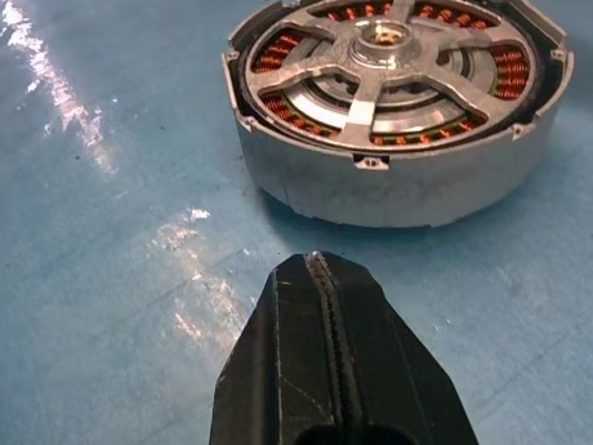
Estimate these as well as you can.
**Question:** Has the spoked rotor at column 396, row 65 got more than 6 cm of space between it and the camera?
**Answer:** Yes

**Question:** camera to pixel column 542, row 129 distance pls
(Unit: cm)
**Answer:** 13.8

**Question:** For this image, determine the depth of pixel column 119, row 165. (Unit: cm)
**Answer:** 18.2

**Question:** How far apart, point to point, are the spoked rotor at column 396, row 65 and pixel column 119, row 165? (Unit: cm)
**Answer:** 10.2

